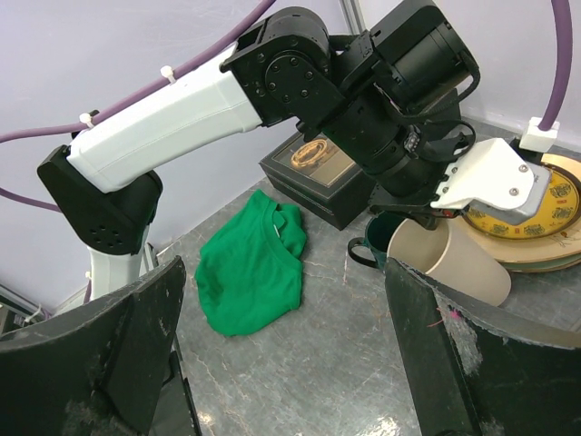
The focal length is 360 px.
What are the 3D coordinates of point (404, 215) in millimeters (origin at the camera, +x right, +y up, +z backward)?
(127, 3, -390)

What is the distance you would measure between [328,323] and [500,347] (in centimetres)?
47.5

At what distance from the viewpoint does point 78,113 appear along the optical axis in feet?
2.293

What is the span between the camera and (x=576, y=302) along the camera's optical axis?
0.409 m

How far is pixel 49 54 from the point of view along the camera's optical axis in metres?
0.638

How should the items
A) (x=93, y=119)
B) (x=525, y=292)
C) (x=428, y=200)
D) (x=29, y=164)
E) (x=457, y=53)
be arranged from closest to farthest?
(x=457, y=53) < (x=428, y=200) < (x=93, y=119) < (x=525, y=292) < (x=29, y=164)

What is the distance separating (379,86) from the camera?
0.264 m

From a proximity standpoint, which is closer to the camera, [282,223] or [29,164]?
[282,223]

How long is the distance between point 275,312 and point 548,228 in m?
0.399

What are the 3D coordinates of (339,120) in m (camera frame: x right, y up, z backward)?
(0.039, 0.077, -0.277)

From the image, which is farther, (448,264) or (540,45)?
(540,45)

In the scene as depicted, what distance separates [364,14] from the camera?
821mm

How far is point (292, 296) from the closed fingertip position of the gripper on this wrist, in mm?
433

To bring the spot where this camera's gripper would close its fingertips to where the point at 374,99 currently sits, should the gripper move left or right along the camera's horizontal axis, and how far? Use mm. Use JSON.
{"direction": "right", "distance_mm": 69}

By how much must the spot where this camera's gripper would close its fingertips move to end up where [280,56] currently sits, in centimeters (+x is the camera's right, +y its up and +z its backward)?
(-0.4, 12.9, -8.7)

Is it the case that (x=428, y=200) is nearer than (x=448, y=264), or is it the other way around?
(x=428, y=200)

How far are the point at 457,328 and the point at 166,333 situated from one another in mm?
96

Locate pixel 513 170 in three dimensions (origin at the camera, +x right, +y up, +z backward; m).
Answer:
(0.161, 0.035, -0.253)

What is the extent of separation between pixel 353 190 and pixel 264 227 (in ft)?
0.572

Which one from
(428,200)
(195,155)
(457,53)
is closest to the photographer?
(457,53)

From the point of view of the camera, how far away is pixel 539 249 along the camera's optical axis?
0.433 m

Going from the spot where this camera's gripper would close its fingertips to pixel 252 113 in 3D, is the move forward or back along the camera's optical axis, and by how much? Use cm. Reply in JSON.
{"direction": "forward", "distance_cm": 12.3}

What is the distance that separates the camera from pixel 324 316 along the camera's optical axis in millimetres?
538

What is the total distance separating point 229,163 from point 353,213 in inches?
15.22

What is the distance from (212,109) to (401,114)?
0.148 meters

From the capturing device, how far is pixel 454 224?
0.370 metres

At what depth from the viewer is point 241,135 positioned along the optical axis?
0.873m
